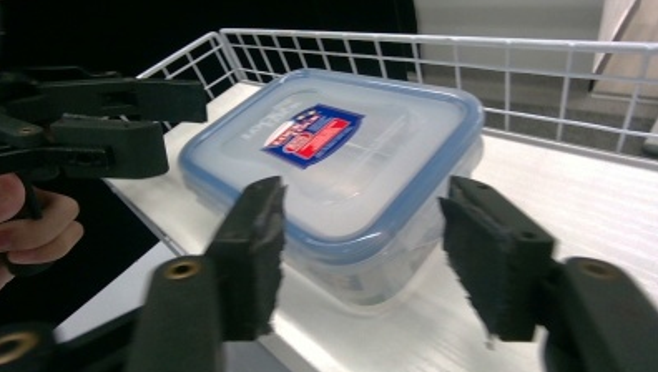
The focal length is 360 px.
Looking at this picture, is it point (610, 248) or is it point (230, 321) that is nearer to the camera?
point (230, 321)

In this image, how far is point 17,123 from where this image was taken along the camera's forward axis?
149 millimetres

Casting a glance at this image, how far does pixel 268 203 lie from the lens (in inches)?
3.37

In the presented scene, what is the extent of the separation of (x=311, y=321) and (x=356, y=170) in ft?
0.214

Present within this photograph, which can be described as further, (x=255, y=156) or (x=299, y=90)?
(x=299, y=90)

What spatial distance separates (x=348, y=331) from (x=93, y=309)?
1.542ft

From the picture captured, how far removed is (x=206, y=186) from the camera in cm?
15.4

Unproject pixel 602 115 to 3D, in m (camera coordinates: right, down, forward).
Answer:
(1.059, -0.274, 1.369)

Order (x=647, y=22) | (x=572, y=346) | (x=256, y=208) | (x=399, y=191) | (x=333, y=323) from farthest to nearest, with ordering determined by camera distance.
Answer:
(x=647, y=22) → (x=333, y=323) → (x=399, y=191) → (x=256, y=208) → (x=572, y=346)

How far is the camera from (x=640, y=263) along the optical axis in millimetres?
129

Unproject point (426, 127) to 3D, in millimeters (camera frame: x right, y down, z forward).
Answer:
(37, -23, 138)

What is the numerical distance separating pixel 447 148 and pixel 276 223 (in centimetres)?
7.1

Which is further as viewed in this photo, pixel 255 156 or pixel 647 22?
pixel 647 22

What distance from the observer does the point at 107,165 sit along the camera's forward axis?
0.485ft

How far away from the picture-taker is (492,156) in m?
0.184

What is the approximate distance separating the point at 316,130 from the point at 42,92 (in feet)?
0.503

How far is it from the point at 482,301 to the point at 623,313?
0.089 ft

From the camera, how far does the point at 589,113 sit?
4.589 ft

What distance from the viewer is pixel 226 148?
16.6cm

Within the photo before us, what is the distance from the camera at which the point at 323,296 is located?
153 mm

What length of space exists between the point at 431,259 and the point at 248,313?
0.314 ft

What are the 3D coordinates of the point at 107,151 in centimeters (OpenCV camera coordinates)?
(-8.8, -1.4, 14.5)

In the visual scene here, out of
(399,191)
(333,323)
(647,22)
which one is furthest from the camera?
(647,22)
